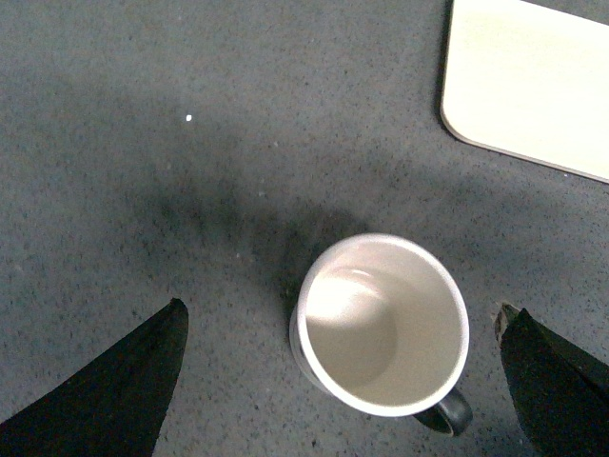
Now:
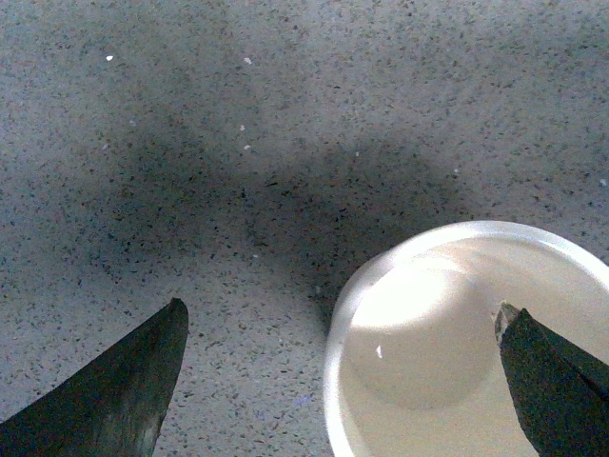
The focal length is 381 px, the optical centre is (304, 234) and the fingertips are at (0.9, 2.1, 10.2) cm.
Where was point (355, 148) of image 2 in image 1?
[330, 210]
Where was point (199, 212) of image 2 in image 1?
[221, 224]
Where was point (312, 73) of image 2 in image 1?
[313, 162]
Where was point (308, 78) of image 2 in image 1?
[310, 164]
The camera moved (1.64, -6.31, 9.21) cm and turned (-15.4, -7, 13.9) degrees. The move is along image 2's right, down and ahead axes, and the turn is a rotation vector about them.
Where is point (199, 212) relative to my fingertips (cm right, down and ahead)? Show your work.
Match in image 1: (221, 224)
Lens distortion: small
Corrected for the turn = (221, 224) rotated by (15.4, 7, -13.9) degrees = (254, 136)
Parallax in y = 136 - 212 = -76 px
Pixels from centre = 136 - 234 = -98 px
Depth = (focal length · move down - pixels from centre · move ahead) / parallax = (381 · (-6.31) - (-98) · 9.21) / (-76) = (-2404.11 - (-902.58)) / (-76) = -1501.53 / (-76) = 19.8 cm
Right of the camera = (x - centre x) · depth / focal length = (199 - 304) · 19.8 / 381 = -5.5 cm
Down from the camera = (y - centre y) · depth / focal length = (212 - 234) · 19.8 / 381 = -1.1 cm
From the fingertips = (right, down, depth) - fingertips = (-5.5, -1.1, 19.8) - (0.9, 2.1, 10.2) = (-6.4, -3.2, 9.6) cm
Is that point where the fingertips would close? no
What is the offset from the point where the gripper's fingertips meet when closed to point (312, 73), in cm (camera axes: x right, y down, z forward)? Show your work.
Match in image 1: (313, 162)
Lens distortion: small
Corrected for the turn = (313, 162) rotated by (15.4, 7, -13.9) degrees = (330, 41)
Parallax in y = 41 - 73 = -32 px
Pixels from centre = 41 - 234 = -193 px
Depth = (focal length · move down - pixels from centre · move ahead) / parallax = (381 · (-6.31) - (-193) · 9.21) / (-32) = (-2404.11 - (-1777.53)) / (-32) = -626.58 / (-32) = 19.6 cm
Right of the camera = (x - centre x) · depth / focal length = (312 - 304) · 19.6 / 381 = 0.4 cm
Down from the camera = (y - centre y) · depth / focal length = (73 - 234) · 19.6 / 381 = -8.3 cm
From the fingertips = (right, down, depth) - fingertips = (0.4, -8.3, 19.6) - (0.9, 2.1, 10.2) = (-0.5, -10.4, 9.4) cm
Is that point where the fingertips would close? no
